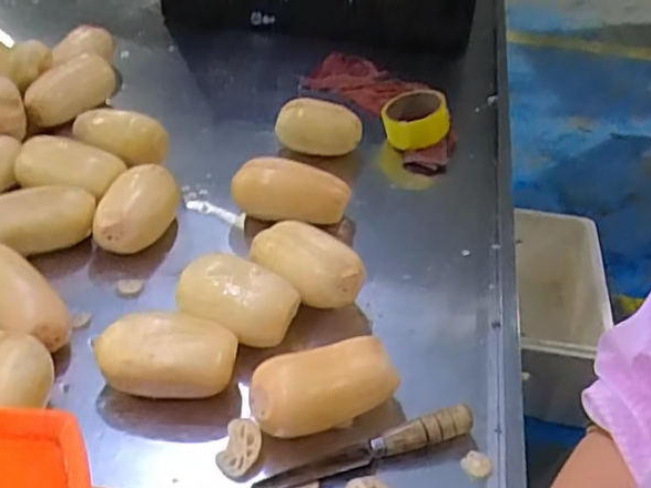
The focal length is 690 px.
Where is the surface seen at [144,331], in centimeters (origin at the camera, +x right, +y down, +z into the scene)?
(-16.3, 7.8, 62.7)

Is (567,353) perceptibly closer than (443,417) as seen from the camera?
No

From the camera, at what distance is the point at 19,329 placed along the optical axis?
62.9cm

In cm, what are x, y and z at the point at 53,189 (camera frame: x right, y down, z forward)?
(-30.9, -6.2, 79.4)

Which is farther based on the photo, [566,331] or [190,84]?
[566,331]

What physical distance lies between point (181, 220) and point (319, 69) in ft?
1.423

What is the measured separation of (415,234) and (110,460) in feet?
1.515

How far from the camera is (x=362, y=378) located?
2.009ft

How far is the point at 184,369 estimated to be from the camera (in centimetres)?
61.9

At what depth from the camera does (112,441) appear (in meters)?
0.635

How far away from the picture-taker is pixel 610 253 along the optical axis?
2035 millimetres

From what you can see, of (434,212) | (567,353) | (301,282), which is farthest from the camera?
(567,353)

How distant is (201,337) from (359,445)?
0.175 m

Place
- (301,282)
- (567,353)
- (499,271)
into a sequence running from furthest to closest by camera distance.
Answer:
(567,353), (499,271), (301,282)

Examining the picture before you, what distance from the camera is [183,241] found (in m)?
0.870

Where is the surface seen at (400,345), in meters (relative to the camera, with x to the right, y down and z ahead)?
(0.077, 0.104, 0.704)

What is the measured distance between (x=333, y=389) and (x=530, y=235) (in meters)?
1.377

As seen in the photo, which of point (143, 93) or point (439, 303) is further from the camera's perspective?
point (143, 93)

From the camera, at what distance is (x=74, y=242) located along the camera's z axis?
2.657 feet

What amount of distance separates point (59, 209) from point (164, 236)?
12.3 centimetres

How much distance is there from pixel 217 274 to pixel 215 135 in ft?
1.153

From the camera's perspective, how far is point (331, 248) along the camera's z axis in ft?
2.422

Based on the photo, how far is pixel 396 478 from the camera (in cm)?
61.5
